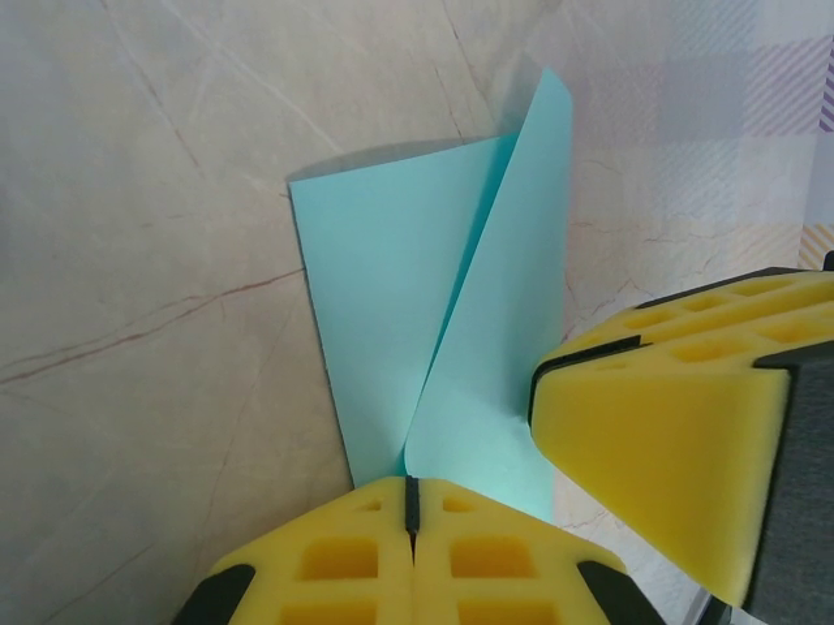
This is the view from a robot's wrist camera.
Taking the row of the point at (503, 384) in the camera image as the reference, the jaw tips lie below it.
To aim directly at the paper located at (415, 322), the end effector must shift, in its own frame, up.
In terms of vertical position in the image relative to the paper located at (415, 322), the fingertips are further down.
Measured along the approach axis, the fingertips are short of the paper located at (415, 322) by 0.6 in.
